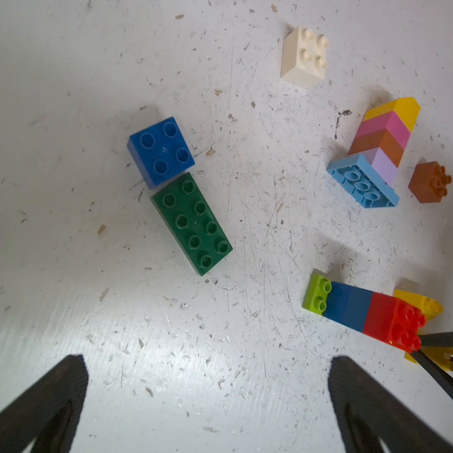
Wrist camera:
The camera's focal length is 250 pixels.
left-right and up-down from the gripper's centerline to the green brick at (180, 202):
Left by 1.9 centimetres / up by 2.4 centimetres
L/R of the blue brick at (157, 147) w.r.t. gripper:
Left
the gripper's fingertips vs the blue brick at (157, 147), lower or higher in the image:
Lower
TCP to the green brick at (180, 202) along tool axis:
9.9 centimetres
